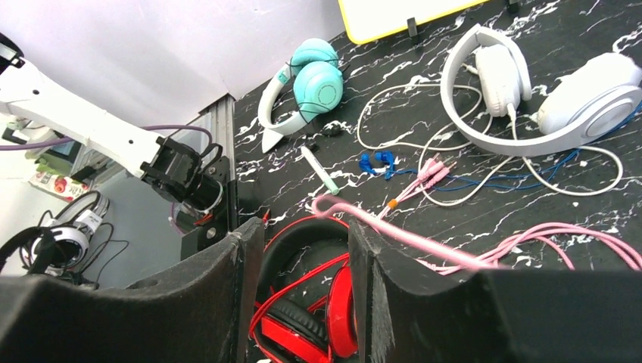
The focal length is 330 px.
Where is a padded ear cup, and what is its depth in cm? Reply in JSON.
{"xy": [493, 58], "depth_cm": 37.6}
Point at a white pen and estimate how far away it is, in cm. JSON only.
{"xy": [308, 155], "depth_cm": 54.0}
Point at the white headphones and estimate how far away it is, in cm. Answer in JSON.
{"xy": [589, 103], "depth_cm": 30.3}
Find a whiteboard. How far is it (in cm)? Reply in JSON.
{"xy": [375, 19], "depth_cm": 57.7}
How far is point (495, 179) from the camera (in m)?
0.378
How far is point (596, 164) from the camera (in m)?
0.334
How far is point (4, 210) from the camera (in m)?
1.299
